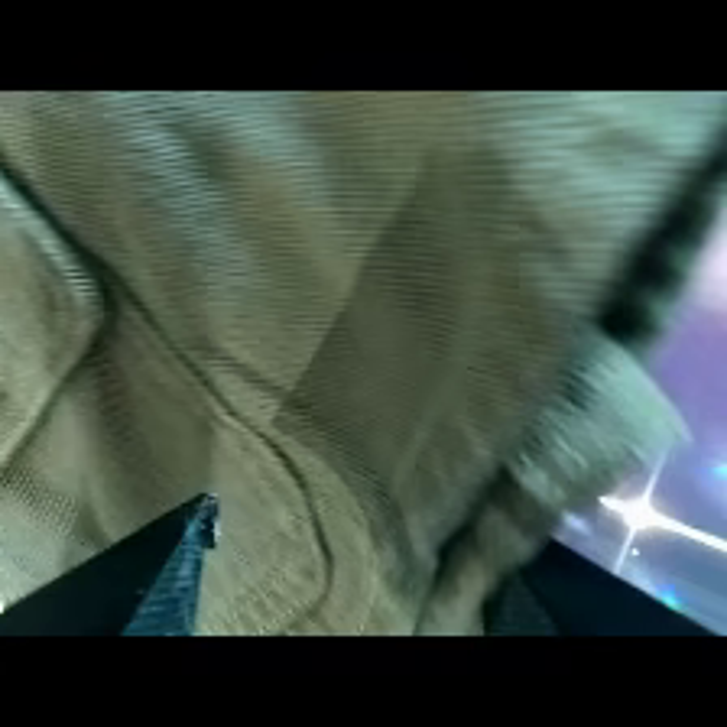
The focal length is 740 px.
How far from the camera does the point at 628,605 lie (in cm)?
10.4

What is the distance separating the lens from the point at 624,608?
0.103m

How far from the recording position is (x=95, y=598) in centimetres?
11.8

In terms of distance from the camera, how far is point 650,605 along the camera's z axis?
10.4 cm

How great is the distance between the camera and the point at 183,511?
0.156 metres

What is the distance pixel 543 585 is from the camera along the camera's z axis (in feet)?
0.388
